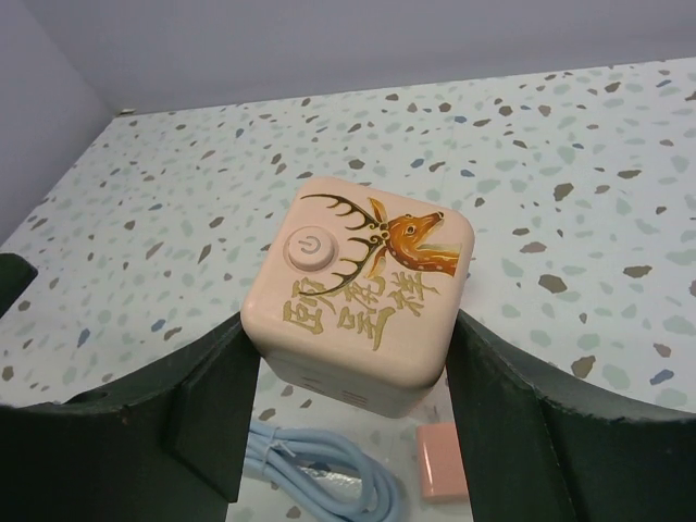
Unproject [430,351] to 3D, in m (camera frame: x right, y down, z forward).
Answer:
(0.018, 0.021, 0.105)

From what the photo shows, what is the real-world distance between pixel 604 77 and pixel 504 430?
51.0 centimetres

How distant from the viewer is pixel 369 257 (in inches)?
4.59

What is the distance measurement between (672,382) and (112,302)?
1.647ft

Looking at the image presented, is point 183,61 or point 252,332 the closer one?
point 252,332

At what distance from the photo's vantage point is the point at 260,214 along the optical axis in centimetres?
47.8

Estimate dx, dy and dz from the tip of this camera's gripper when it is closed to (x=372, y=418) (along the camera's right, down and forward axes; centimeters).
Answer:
(1.3, 9.1, 16.1)

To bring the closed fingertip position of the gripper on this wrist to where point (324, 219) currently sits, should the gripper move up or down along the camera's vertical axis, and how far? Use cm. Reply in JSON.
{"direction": "up", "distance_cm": 3.2}

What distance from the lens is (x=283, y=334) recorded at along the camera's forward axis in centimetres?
10.8

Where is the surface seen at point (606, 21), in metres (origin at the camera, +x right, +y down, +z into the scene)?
(0.279, -0.275, 0.472)

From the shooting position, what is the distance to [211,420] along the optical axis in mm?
97

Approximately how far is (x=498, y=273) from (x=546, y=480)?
0.300 m

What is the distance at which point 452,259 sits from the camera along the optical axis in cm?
11.7

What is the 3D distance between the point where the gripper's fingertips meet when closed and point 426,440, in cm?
15.4

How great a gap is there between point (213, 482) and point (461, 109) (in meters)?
0.488

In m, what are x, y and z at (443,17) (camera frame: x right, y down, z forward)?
(0.104, -0.300, 0.510)

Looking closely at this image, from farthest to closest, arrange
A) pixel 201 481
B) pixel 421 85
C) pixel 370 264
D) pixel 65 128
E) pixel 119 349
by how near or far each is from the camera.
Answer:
pixel 65 128
pixel 421 85
pixel 119 349
pixel 370 264
pixel 201 481

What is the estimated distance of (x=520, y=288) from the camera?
0.340 meters

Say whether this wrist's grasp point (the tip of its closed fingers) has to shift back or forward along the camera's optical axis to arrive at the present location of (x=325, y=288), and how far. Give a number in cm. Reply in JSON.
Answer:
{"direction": "back", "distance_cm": 3.7}

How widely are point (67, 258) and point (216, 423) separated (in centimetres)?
53.9

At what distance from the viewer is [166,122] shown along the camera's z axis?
0.676m

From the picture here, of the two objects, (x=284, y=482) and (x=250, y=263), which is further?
(x=250, y=263)

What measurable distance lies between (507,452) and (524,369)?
17 millimetres

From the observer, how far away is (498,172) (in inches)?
16.62

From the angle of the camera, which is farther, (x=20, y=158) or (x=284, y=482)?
(x=20, y=158)

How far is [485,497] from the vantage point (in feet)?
0.330

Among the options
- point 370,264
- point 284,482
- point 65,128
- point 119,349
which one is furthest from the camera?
point 65,128
